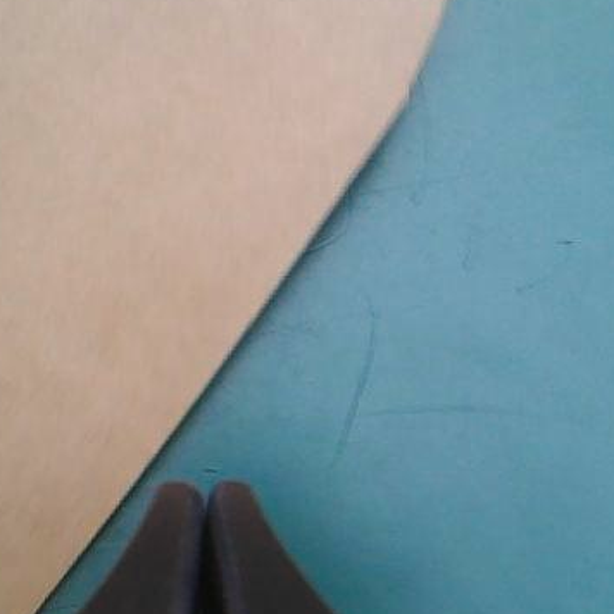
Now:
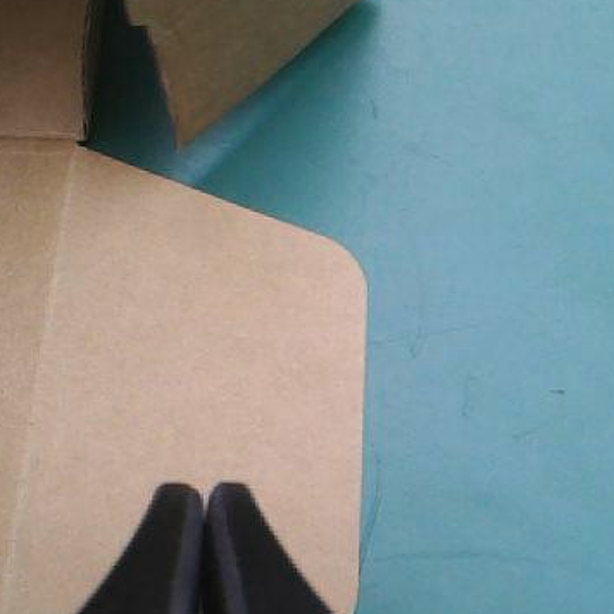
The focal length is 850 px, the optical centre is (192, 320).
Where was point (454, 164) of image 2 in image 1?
out of view
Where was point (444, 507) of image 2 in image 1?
[440, 361]
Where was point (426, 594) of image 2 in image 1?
[418, 447]
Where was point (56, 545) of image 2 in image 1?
[36, 398]
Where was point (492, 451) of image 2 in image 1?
[493, 304]
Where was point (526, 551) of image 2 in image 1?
[524, 405]
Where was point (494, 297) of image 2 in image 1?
[504, 142]
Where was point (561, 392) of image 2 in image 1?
[569, 243]
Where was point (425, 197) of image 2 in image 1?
[434, 32]
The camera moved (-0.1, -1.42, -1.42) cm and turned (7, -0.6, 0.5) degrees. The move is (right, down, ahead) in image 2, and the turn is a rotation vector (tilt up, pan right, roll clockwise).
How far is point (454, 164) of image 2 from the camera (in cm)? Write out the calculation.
Same point in image 1: out of view, so can't triangulate
Estimated depth ≈ 27.7 cm
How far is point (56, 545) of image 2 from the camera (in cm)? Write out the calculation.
Same point in image 1: (36, 398)
Lens distortion: small
Corrected for the turn = (36, 398) rotated by (-7, 0.6, -0.5) degrees = (43, 506)
Shift in y = 506 − 545 = -39 px
Pixels from centre = 506 − 320 = 186 px
Depth = (focal length × move down − pixels from centre × move ahead) ÷ shift = (850 × (-1.42) − 186 × (-1.42)) ÷ (-39) = (-1207 − (-264.12)) ÷ (-39) = -942.88 ÷ (-39) = 24.2 cm
